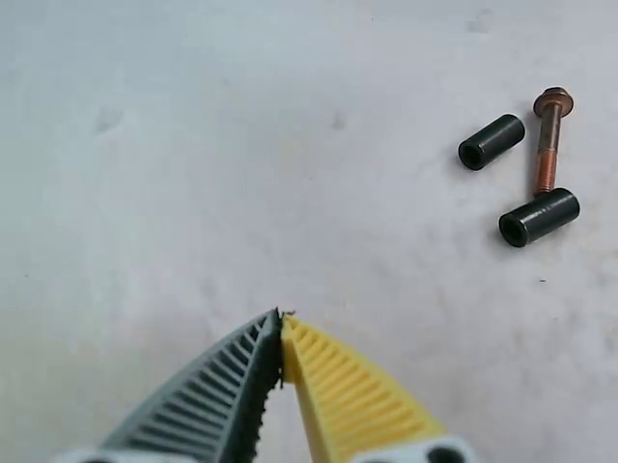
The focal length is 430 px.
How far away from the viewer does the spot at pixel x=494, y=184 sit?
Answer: 23.0 centimetres
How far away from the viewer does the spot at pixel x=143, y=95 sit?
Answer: 27.9 centimetres
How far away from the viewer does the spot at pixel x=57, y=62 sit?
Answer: 30.1 centimetres
